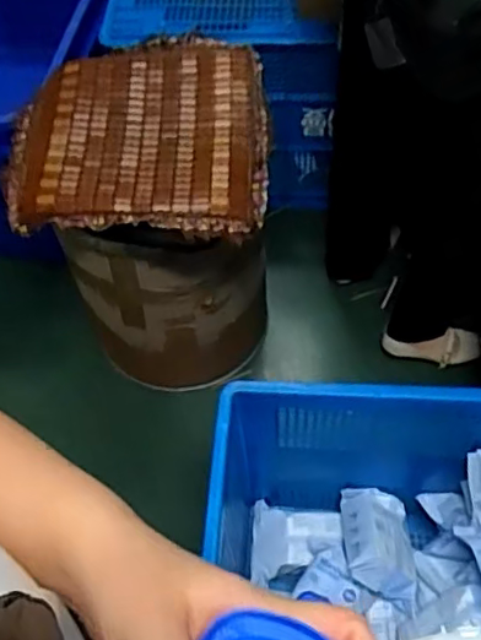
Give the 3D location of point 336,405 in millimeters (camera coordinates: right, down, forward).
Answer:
(141, 125, 1033)

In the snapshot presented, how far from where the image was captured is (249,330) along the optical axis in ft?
4.834

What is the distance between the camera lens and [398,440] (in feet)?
3.692

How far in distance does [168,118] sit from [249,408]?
1.656ft

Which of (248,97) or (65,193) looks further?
(248,97)

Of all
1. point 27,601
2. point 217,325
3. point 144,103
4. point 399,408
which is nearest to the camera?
point 27,601

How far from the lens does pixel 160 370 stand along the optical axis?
5.012 ft

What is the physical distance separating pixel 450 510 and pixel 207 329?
0.555 metres

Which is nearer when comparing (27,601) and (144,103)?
(27,601)

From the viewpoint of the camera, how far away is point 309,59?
144.2 centimetres

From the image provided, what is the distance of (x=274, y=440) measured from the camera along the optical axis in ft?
3.714

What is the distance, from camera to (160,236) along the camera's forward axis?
108.1 cm

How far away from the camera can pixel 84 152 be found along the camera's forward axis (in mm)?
1151

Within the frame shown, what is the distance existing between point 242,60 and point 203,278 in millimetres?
384

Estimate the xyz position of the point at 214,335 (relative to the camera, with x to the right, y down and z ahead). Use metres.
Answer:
(-0.052, 0.031, 1.398)

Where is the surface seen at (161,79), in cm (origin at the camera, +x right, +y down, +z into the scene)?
(-13.4, -40.6, 121.3)

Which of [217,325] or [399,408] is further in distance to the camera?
[217,325]

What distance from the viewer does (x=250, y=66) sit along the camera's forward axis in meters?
1.243

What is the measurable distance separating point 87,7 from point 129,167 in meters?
0.656

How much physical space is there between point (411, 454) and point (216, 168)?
564 millimetres

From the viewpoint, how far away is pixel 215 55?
123.5cm

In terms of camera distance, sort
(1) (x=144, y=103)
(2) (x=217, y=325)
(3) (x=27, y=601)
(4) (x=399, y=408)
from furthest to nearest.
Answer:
(2) (x=217, y=325), (1) (x=144, y=103), (4) (x=399, y=408), (3) (x=27, y=601)

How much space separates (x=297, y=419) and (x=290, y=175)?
81.5 cm
